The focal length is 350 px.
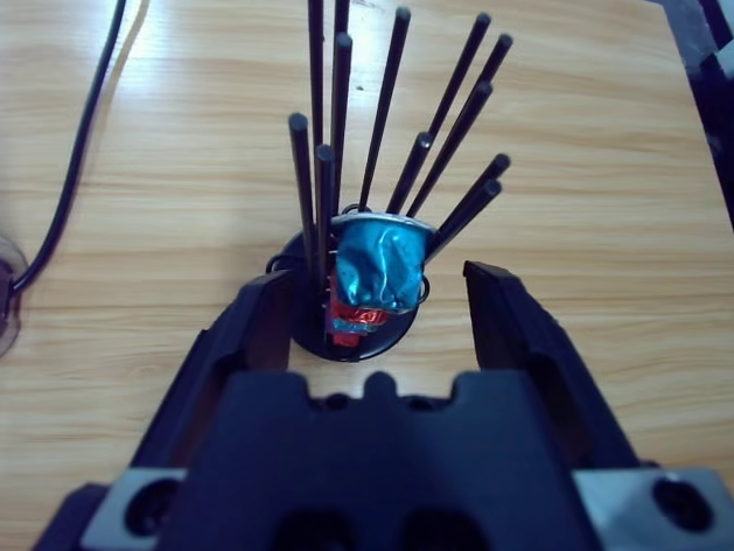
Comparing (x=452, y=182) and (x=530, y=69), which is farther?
(x=530, y=69)

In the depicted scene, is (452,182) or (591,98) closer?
(452,182)

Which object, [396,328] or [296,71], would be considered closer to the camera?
[396,328]

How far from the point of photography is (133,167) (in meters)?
0.269

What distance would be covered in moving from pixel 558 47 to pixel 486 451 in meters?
0.452

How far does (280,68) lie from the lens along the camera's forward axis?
31.0 centimetres

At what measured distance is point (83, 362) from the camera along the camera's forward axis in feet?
0.749

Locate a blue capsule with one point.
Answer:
(381, 265)

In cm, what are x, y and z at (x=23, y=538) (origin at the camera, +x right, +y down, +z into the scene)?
(-20.9, 15.9, 19.5)

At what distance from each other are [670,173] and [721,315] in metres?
0.147

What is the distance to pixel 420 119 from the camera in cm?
31.6

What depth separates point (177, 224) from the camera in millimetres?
262

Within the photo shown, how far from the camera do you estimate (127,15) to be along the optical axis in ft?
0.996

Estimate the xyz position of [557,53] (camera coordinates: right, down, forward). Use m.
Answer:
(0.198, -0.232, 0.361)

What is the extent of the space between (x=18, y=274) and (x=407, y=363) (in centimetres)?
27.4

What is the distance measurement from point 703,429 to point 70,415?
48.0 centimetres

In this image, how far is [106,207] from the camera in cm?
25.8

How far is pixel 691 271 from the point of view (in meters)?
0.313
